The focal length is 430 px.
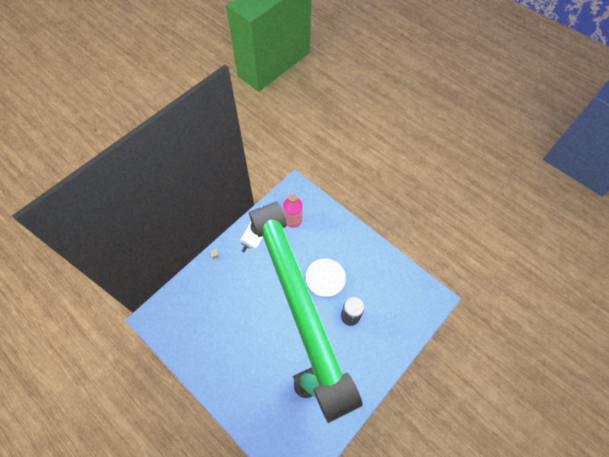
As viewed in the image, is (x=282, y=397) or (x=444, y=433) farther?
(x=444, y=433)

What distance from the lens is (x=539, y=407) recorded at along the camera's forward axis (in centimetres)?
212.9

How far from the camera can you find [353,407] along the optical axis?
0.681 meters

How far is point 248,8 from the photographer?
8.471ft

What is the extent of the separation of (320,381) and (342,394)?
0.141 feet

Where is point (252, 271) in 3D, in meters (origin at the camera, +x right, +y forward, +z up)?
(-0.182, 1.495, -0.150)

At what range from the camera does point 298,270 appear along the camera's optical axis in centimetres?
80.6

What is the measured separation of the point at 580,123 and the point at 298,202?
1.947m

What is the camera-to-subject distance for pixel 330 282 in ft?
4.845

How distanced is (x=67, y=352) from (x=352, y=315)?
169.1 centimetres

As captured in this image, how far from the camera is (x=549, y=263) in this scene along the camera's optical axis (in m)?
2.475

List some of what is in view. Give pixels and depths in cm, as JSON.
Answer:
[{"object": "jar", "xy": [352, 311], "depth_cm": 131.2}, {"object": "bowl", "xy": [325, 277], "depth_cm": 148.4}, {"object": "bottle", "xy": [293, 211], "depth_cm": 147.1}]

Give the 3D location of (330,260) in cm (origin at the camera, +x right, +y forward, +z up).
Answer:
(8.9, 149.1, -11.0)

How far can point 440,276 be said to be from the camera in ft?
7.978

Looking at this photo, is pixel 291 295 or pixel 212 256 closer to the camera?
pixel 291 295

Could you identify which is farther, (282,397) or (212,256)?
(212,256)

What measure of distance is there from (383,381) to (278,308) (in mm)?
404

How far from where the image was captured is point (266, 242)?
33.22 inches
